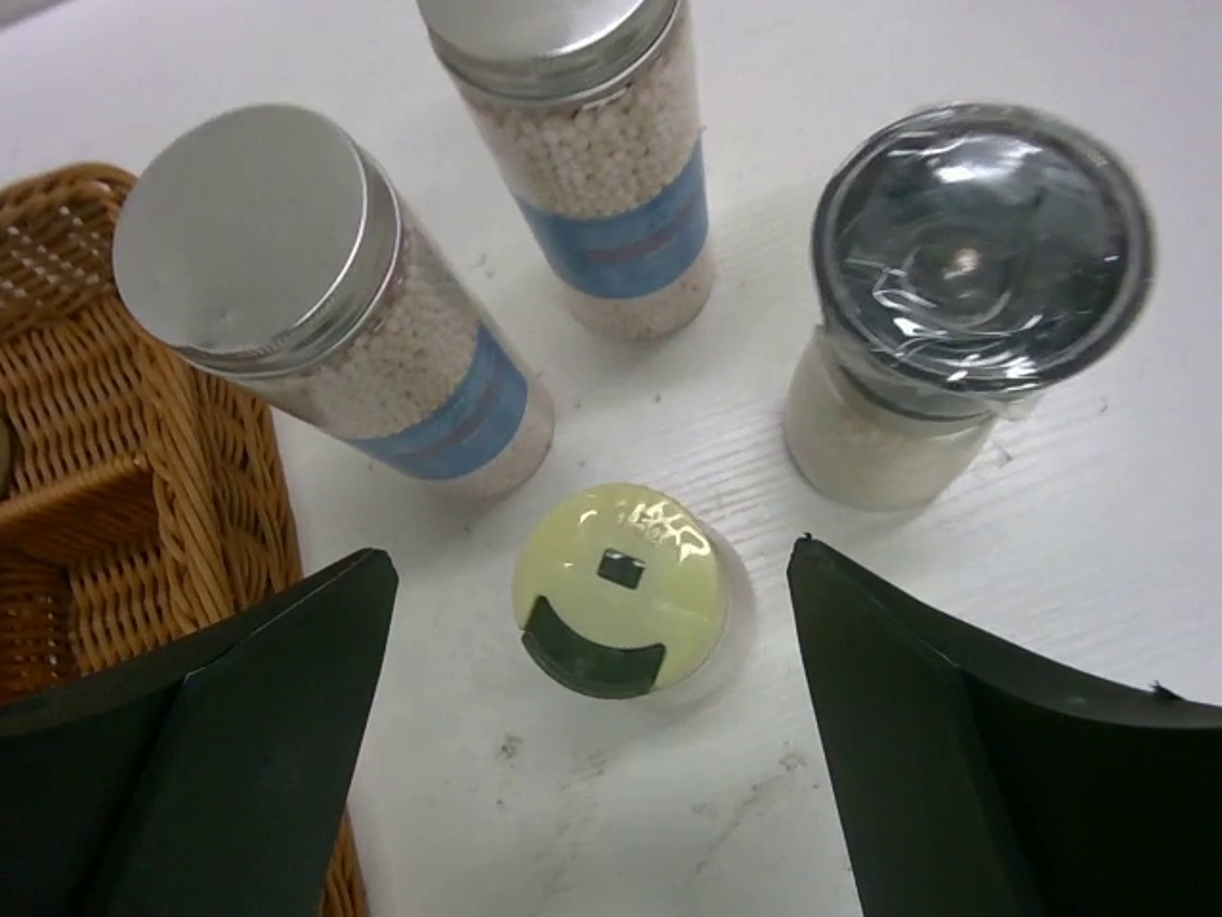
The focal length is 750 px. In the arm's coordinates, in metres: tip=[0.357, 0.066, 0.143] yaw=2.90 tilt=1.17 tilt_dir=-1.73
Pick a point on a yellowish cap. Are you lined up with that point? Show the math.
Yellowish cap: at (621, 597)
Going straight down, the gripper lands at: (605, 573)
Error right in the picture ≈ 0.003 m
Error up in the picture ≈ -0.005 m
Picture right, in the arm's axes = (cos(yaw), sin(yaw)) = (cos(2.90), sin(2.90)) = (-0.971, 0.239)
Picture up, in the arm's axes = (-sin(yaw), cos(yaw)) = (-0.239, -0.971)
Move = error right × picture right + error up × picture up = 0.003 × (-0.971, 0.239) + (-0.005) × (-0.239, -0.971) = (-0.002, 0.006) m
New position = tip + move = (0.357, 0.066) + (-0.002, 0.006) = (0.355, 0.072) m
Distance to move = √((-0.002)² + 0.006²) = 0.006 m
Lined up (within 0.02 m)? 0.006 < 0.02, so yes
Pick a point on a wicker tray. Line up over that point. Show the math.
Wicker tray: at (149, 430)
Going straight down, the gripper lands at: (605, 573)
Error right in the picture ≈ -0.162 m
Error up in the picture ≈ 0.059 m
Picture right, in the arm's axes = (cos(yaw), sin(yaw)) = (cos(2.90), sin(2.90)) = (-0.971, 0.239)
Picture up, in the arm's axes = (-sin(yaw), cos(yaw)) = (-0.239, -0.971)
Move = error right × picture right + error up × picture up = -0.162 × (-0.971, 0.239) + 0.059 × (-0.239, -0.971) = (0.143, -0.096) m
New position = tip + move = (0.357, 0.066) + (0.143, -0.096) = (0.500, -0.030) m
Distance to move = √(0.143² + (-0.096)²) = 0.172 m
Lined up to begin with (within 0.02 m)? 0.172 ≥ 0.02, so no
